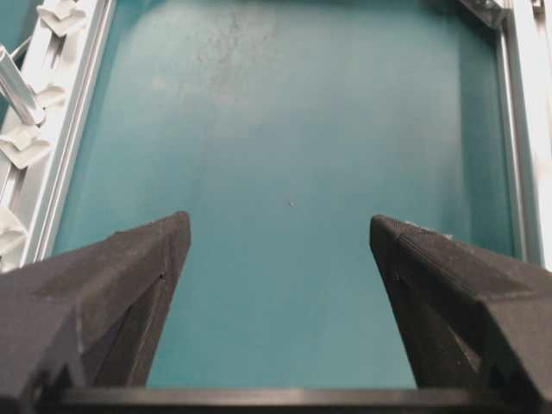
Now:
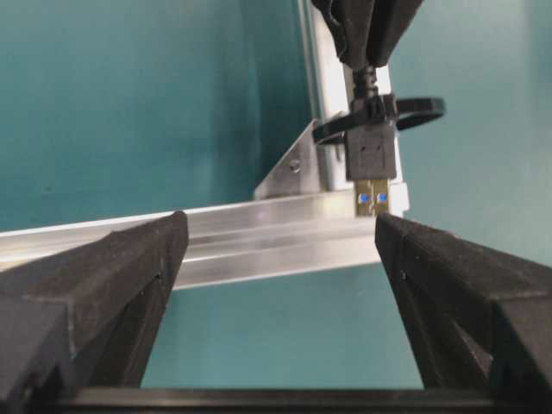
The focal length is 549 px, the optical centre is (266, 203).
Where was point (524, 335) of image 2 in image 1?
on the gripper
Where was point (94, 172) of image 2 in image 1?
out of view
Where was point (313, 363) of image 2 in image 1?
out of view
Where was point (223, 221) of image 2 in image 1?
out of view
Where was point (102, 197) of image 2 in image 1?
out of view
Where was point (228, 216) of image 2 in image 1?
out of view
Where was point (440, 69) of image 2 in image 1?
out of view
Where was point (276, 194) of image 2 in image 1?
out of view
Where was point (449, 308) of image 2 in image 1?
on the gripper
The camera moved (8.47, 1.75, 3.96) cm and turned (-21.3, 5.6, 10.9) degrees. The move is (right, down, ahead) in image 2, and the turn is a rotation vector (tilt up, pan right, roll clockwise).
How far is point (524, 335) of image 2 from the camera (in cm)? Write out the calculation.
Match in image 1: it moves with the camera, so can't triangulate
Estimated depth ≈ 8.5 cm
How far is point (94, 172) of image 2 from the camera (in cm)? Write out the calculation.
Match in image 1: out of view, so can't triangulate
Estimated depth ≈ 23.3 cm
